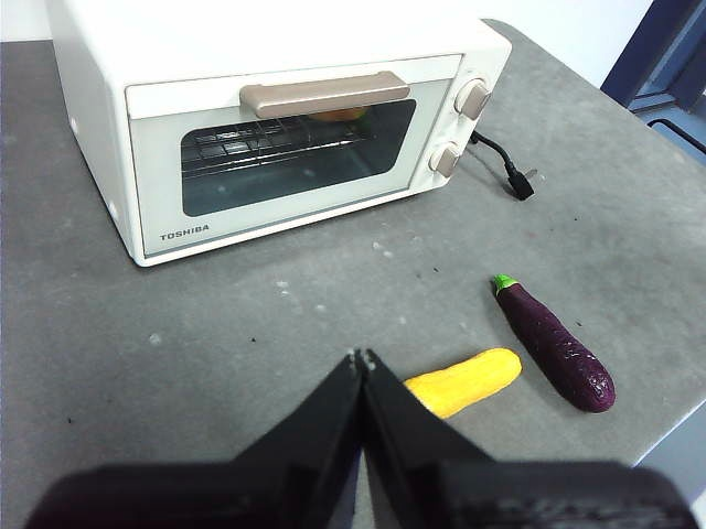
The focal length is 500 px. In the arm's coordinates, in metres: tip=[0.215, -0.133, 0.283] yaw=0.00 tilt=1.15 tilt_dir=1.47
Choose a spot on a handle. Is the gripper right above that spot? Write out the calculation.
Handle: at (332, 94)
Where the gripper would land: below the picture
Error right in the picture ≈ -0.008 m
Error up in the picture ≈ 0.284 m
Picture right, in the arm's axes = (cos(yaw), sin(yaw)) = (cos(0.00), sin(0.00)) = (1.000, 0.000)
Picture up, in the arm's axes = (-sin(yaw), cos(yaw)) = (0.000, 1.000)
Move = error right · picture right + error up · picture up = -0.008 · (1.000, 0.000) + 0.284 · (0.000, 1.000) = (-0.008, 0.284) m
New position = tip + move = (0.215, -0.133) + (-0.008, 0.284) = (0.207, 0.151) m
Distance to move = √((-0.008)² + 0.284²) = 0.284 m
Lined up (within 0.02 m)? 0.284 ≥ 0.02, so no
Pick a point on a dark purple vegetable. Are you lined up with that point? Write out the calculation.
Dark purple vegetable: at (579, 377)
Where the gripper would land: below the picture
Error right in the picture ≈ 0.253 m
Error up in the picture ≈ 0.183 m
Picture right, in the arm's axes = (cos(yaw), sin(yaw)) = (cos(0.00), sin(0.00)) = (1.000, 0.000)
Picture up, in the arm's axes = (-sin(yaw), cos(yaw)) = (0.000, 1.000)
Move = error right · picture right + error up · picture up = 0.253 · (1.000, 0.000) + 0.183 · (0.000, 1.000) = (0.253, 0.183) m
New position = tip + move = (0.215, -0.133) + (0.253, 0.183) = (0.468, 0.050) m
Distance to move = √(0.253² + 0.183²) = 0.312 m
Lined up (within 0.02 m)? 0.312 ≥ 0.02, so no
